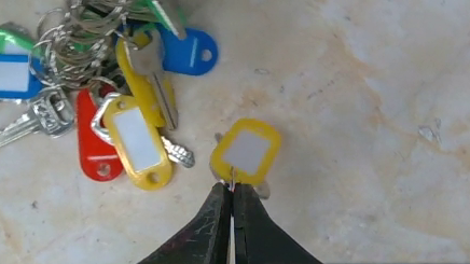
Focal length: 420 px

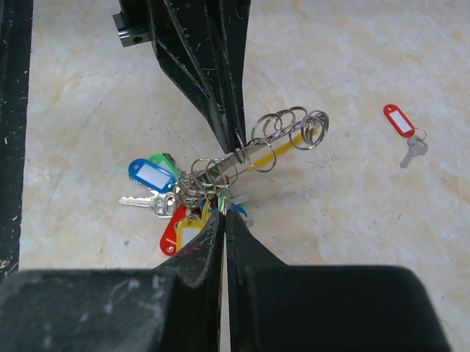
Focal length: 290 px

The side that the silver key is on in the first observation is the left.
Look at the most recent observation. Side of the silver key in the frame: right.
